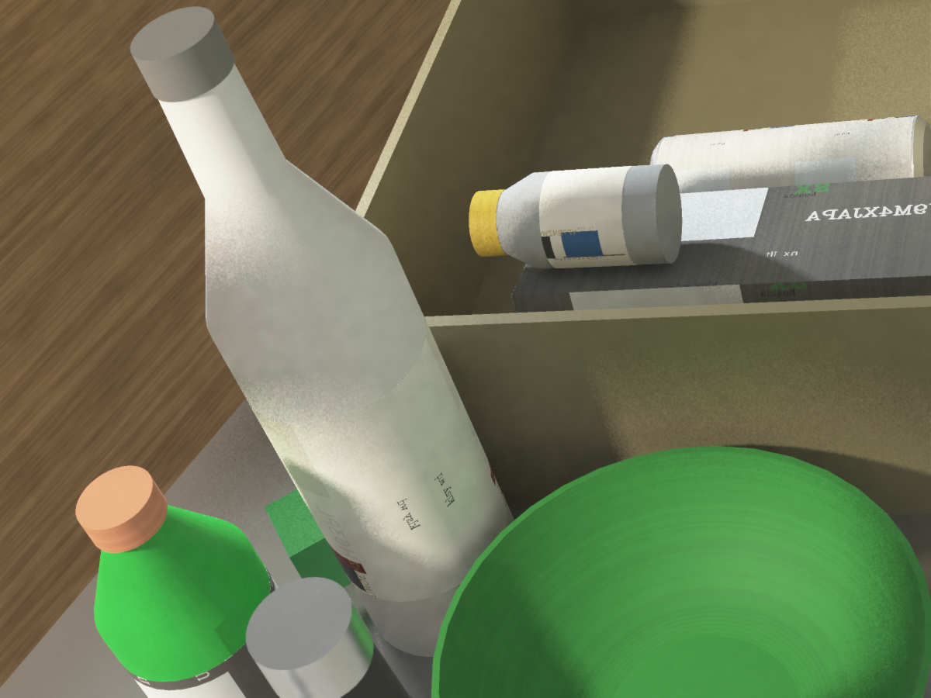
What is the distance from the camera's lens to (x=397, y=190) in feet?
2.575

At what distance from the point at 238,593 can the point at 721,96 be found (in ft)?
1.514

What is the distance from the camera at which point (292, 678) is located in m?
0.427

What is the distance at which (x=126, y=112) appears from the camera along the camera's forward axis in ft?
3.395

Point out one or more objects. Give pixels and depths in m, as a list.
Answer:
- block (304, 539): 0.738 m

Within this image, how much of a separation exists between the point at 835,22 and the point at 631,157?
150 millimetres

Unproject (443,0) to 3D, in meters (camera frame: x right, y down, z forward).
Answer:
(-0.017, -0.268, 1.265)

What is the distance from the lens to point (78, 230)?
40.26 inches

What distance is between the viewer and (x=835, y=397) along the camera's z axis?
649mm

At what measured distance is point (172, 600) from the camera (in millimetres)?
596

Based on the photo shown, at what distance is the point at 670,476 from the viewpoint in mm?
679

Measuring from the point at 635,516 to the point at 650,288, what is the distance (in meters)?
0.100

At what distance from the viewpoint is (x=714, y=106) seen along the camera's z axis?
92.8 centimetres

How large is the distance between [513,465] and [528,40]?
0.319 meters

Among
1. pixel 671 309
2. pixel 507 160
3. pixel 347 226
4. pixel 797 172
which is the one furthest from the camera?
pixel 507 160

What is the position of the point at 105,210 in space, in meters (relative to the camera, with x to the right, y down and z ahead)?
(-0.227, -0.087, 1.037)

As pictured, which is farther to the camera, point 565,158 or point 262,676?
point 565,158

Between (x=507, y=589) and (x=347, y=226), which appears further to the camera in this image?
(x=507, y=589)
